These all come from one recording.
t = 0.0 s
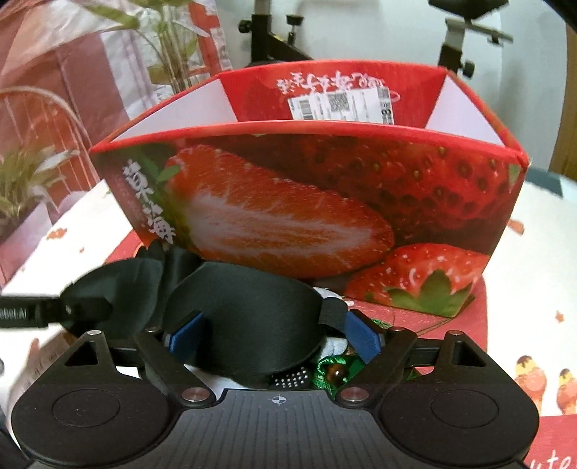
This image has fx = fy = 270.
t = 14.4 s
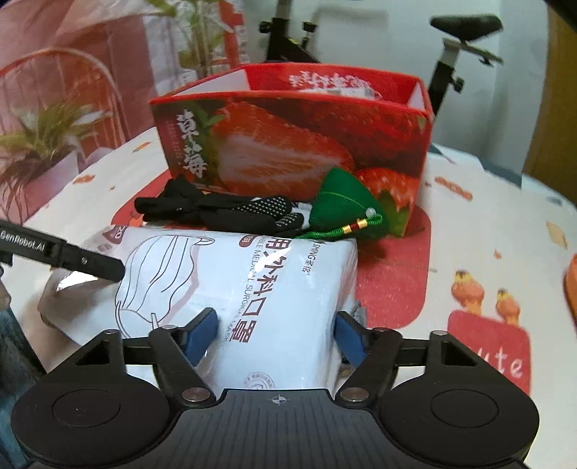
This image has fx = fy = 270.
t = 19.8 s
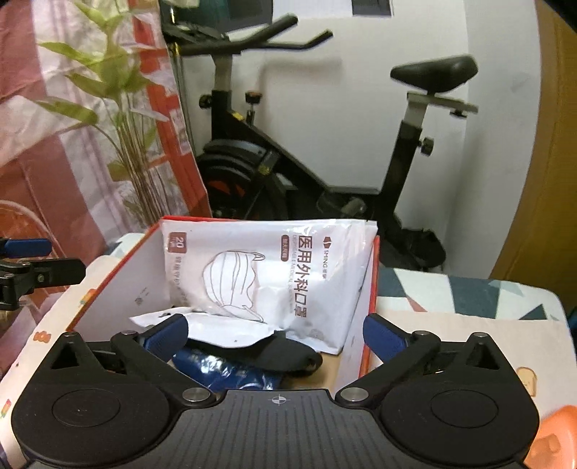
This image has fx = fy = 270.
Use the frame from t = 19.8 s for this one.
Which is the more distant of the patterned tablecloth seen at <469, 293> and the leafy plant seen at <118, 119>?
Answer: Looks like the leafy plant.
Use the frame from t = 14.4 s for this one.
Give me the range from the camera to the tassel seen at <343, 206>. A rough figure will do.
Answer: Its depth is about 20cm.
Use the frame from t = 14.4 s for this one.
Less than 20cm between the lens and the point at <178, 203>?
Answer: no
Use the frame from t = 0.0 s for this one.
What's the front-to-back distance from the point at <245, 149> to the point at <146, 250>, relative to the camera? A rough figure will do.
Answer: The point at <146, 250> is farther by 11cm.
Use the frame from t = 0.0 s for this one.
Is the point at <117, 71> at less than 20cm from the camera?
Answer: no
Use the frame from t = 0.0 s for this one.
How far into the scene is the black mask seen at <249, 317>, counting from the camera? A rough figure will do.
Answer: Estimated at 14cm.
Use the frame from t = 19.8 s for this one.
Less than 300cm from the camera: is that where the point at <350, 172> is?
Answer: yes
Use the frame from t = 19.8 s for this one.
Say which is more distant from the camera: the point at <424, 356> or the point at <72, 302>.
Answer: Probably the point at <72, 302>.
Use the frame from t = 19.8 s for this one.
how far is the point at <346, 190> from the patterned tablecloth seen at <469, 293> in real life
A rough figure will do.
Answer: Approximately 56cm.
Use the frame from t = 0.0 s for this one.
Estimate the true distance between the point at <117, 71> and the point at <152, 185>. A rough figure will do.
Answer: Estimated: 47cm.
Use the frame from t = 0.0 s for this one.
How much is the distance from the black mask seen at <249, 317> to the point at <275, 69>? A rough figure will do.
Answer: Close to 30cm.
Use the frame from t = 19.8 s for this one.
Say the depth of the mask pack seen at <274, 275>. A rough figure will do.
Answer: Approximately 31cm.
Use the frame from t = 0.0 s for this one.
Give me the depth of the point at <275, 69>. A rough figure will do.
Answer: That's 28cm.
